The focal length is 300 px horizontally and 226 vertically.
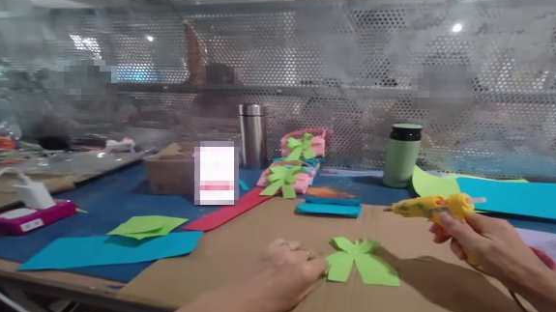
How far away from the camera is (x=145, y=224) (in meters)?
0.521

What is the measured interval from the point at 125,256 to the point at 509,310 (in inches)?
18.69

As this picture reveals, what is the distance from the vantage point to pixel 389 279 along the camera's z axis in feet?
1.083

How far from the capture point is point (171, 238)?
469 mm

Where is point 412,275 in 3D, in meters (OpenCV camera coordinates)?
(0.169, 0.198, 0.335)

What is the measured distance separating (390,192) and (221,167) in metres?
0.368

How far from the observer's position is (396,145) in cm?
64.1

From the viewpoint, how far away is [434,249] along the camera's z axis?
38.5cm

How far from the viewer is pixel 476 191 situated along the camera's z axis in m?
0.591

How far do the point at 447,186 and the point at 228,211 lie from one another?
0.480 metres

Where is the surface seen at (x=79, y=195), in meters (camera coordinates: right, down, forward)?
(-0.405, 0.114, 0.682)

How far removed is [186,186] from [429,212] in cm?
50.1

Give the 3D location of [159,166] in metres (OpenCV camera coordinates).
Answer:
(-0.230, 0.033, 0.642)

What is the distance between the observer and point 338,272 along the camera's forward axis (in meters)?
0.351

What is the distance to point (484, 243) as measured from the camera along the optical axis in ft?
0.849

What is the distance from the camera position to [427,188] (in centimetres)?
61.5
